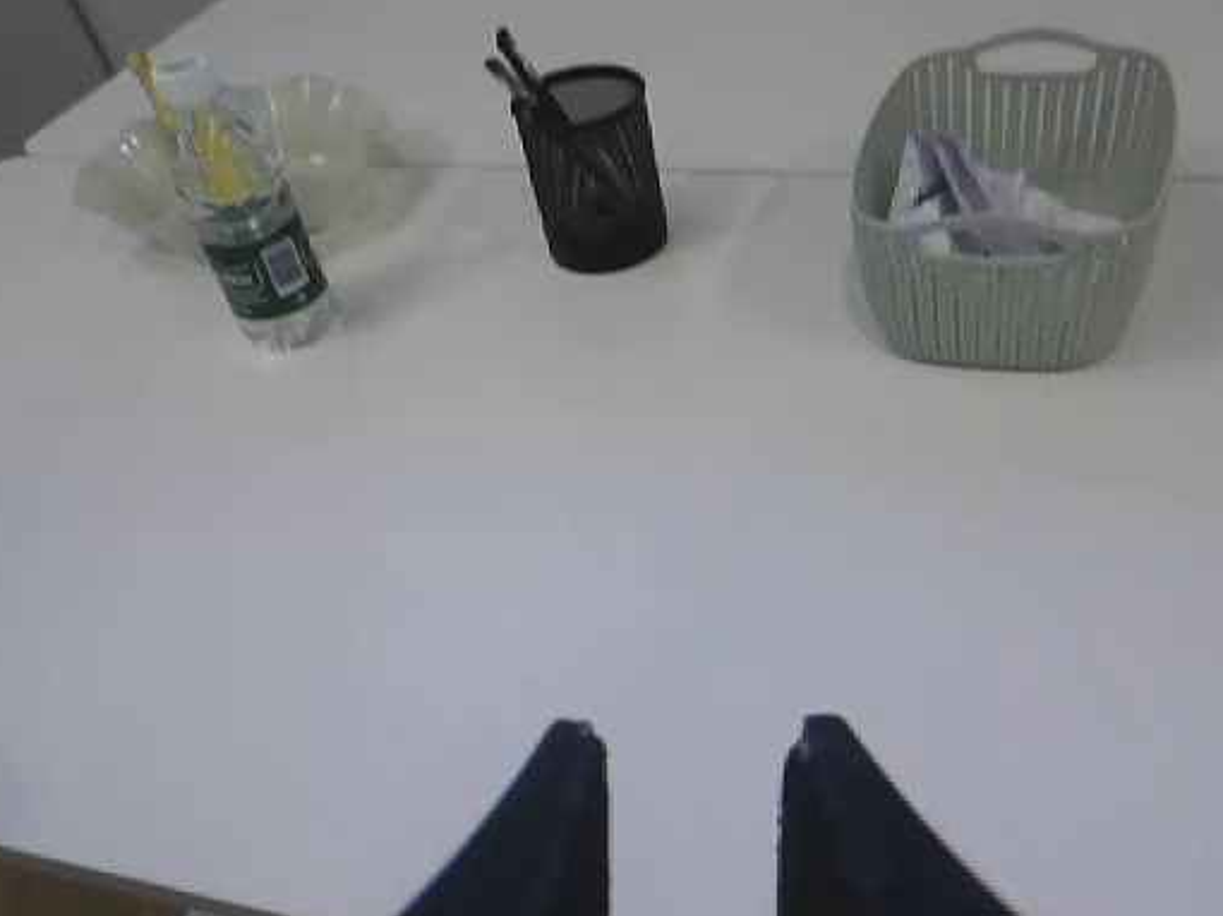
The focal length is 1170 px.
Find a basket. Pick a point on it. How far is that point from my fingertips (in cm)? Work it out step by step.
Where the fingertips would meet: at (686, 753), depth ≈ 12.1 cm
Basket: at (1089, 133), depth ≈ 70.4 cm
Ahead = object depth - fingertip depth = 70.4 - 12.1 = 58.3 cm
Right of the fingertips ≈ 23.4 cm
Down from the fingertips ≈ -24.7 cm
Straight-line distance = sqrt(ahead^2 + right^2 + down^2) = sqrt(58.3^2 + 23.4^2 + (-24.7)^2) = 67.5 cm
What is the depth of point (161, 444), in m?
0.681
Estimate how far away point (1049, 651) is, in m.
0.483
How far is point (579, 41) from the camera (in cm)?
103.4
